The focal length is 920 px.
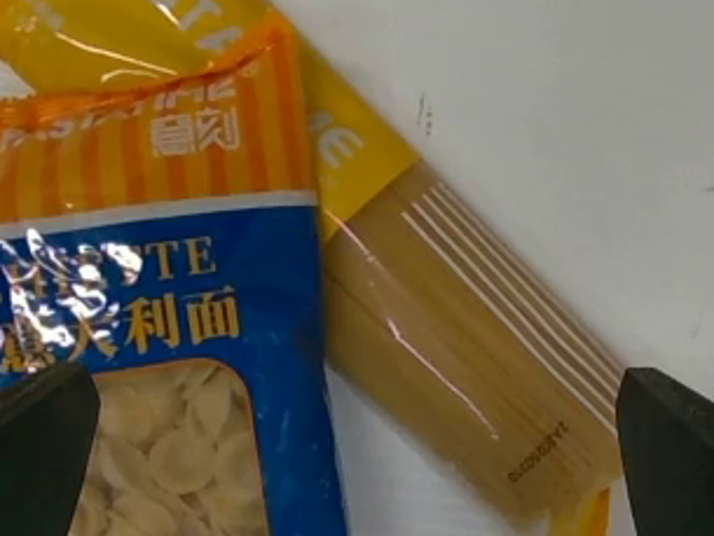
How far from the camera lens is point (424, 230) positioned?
31.4cm

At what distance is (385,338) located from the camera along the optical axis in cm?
30.9

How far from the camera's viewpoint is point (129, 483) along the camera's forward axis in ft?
0.919

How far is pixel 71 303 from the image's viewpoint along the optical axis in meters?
0.273

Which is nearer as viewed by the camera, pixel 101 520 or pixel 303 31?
pixel 101 520

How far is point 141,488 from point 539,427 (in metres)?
0.128

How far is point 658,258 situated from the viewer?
0.353m

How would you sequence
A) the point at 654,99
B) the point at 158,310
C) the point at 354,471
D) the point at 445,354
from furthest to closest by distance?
the point at 654,99 → the point at 354,471 → the point at 445,354 → the point at 158,310

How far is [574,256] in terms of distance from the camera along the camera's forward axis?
35.1 centimetres

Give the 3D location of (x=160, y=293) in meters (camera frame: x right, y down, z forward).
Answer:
(-0.058, 0.008, 0.276)

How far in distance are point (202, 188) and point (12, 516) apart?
171mm

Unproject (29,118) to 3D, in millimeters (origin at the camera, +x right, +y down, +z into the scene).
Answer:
(-105, -48, 299)

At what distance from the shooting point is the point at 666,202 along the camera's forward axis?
35.5 centimetres

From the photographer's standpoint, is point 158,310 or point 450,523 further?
point 450,523

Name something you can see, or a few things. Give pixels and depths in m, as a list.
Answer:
- spaghetti packet [438,298]: 0.308 m

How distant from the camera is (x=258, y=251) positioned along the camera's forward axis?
0.285 m

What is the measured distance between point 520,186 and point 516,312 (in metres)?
0.061

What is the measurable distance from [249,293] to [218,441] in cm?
4.6
